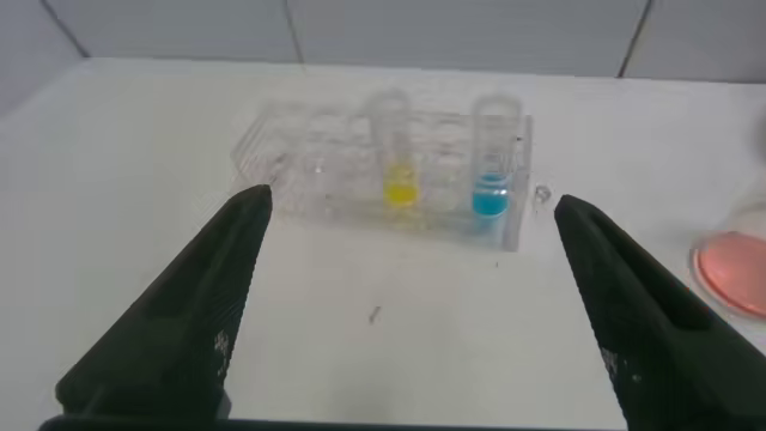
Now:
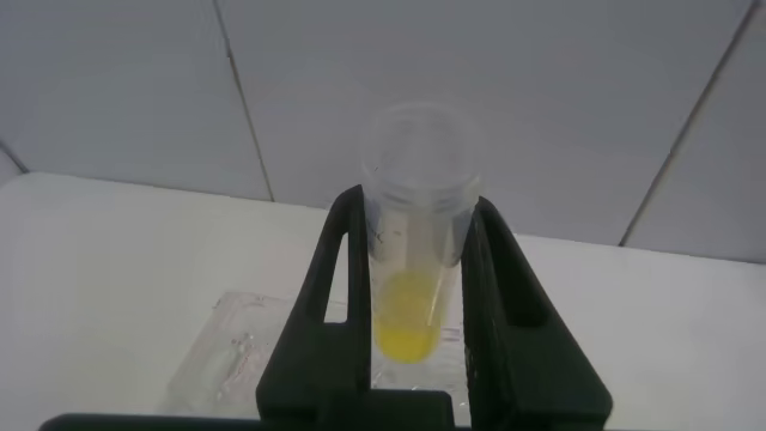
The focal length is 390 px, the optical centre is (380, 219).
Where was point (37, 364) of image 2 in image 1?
[129, 181]
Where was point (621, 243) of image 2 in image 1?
[620, 74]
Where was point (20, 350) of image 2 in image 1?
[115, 173]
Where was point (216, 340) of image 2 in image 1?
[262, 160]
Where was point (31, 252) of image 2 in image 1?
[108, 112]
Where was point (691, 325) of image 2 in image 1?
[669, 133]
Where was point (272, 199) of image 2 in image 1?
[301, 62]
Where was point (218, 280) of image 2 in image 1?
[260, 122]
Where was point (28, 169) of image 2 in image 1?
[90, 54]
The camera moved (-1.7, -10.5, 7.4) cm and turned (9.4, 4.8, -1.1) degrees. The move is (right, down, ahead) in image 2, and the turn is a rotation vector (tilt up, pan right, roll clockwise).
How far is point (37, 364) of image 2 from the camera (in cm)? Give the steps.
In image 1: (129, 181)
Lens distortion: small
Without the rotation = (129, 181) rotated by (-9.4, -4.8, 1.1) degrees = (81, 239)
Disparity in y = 239 - 364 = -125 px
Pixels from centre = 239 - 219 = 20 px
Depth = (focal length * move down - pixels from centre * move ahead) / disparity = (390 * (-10.5) - 20 * 7.4) / (-125) = (-4095 - 148) / (-125) = -4243 / (-125) = 33.9 cm
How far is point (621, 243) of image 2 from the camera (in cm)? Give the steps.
In image 1: (620, 74)
Lens distortion: small
Without the rotation = (620, 74) rotated by (-9.4, -4.8, 1.1) degrees = (570, 152)
Disparity in y = 152 - 243 = -91 px
Pixels from centre = 152 - 219 = -67 px
Depth = (focal length * move down - pixels from centre * move ahead) / disparity = (390 * (-10.5) - (-67) * 7.4) / (-91) = (-4095 - (-495.8)) / (-91) = -3599.2 / (-91) = 39.6 cm
